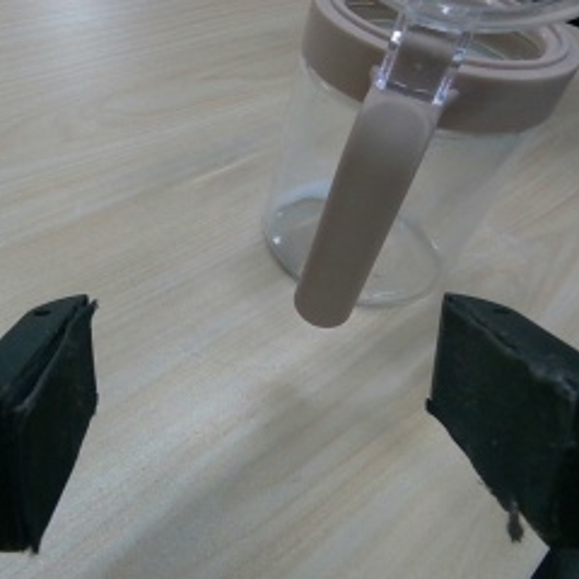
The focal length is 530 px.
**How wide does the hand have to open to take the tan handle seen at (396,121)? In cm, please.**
My estimate is 2 cm.

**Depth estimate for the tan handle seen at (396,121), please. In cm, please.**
Estimated at 12 cm.

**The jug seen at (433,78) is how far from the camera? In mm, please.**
Somewhere near 124 mm.

